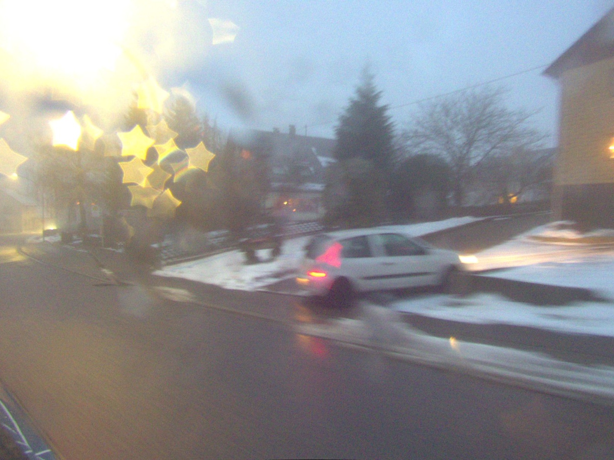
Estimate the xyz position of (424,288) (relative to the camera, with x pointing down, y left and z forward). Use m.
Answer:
(1.17, -2.41, 7.81)

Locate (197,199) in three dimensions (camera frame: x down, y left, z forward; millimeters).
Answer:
(-1207, 4438, 15701)

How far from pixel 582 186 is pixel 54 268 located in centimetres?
2476

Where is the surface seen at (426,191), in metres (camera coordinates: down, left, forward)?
(-2.05, -6.44, 20.54)

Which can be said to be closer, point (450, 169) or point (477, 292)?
point (477, 292)

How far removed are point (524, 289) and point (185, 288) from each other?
25.4 feet

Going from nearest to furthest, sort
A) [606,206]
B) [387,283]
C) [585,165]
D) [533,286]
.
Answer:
[533,286], [387,283], [606,206], [585,165]

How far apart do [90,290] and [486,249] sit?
12.2m

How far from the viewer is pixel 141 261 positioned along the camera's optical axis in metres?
17.4

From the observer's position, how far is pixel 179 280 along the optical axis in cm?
1175

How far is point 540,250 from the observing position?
39.9 ft

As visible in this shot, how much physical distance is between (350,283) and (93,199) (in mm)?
38781

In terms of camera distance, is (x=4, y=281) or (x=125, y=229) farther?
(x=125, y=229)

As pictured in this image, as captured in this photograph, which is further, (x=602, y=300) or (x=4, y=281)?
(x=4, y=281)

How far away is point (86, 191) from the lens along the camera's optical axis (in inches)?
1547

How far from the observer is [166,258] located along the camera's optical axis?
14175 millimetres

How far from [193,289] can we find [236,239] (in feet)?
18.2

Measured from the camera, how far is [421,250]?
24.9 feet

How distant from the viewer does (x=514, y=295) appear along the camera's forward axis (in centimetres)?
618

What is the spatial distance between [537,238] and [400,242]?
30.3ft

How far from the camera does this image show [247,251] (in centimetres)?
1253

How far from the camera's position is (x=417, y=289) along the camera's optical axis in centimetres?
790

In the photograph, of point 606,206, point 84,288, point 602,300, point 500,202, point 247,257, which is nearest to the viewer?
point 602,300
